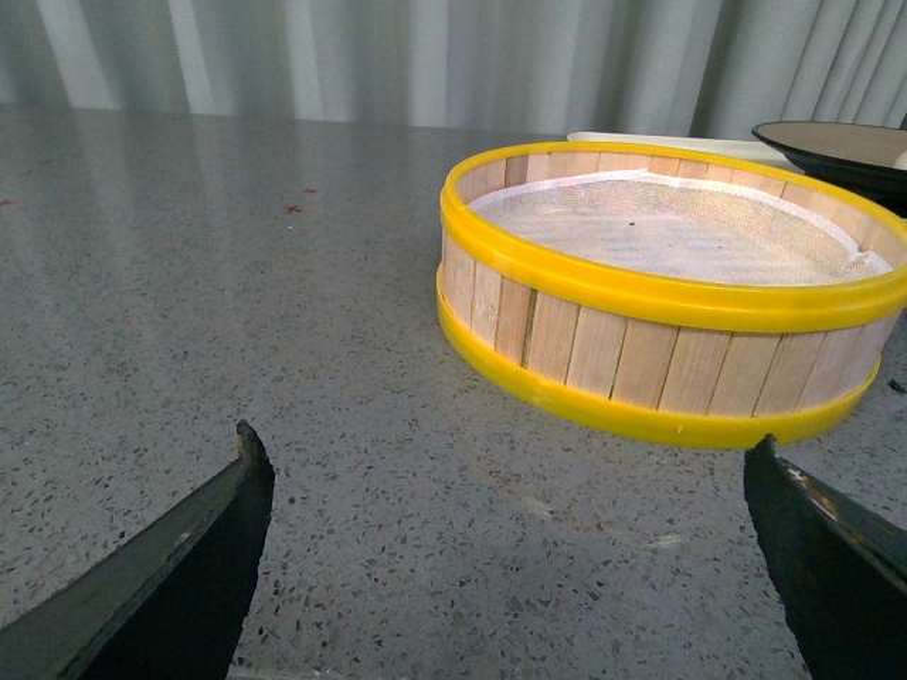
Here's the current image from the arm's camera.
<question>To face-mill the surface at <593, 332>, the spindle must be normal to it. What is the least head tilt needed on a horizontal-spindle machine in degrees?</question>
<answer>3</answer>
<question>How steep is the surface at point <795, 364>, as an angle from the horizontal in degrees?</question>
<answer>90</answer>
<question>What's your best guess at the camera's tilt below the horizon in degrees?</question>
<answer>31</answer>
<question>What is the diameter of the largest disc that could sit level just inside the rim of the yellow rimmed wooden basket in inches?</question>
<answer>8.5</answer>
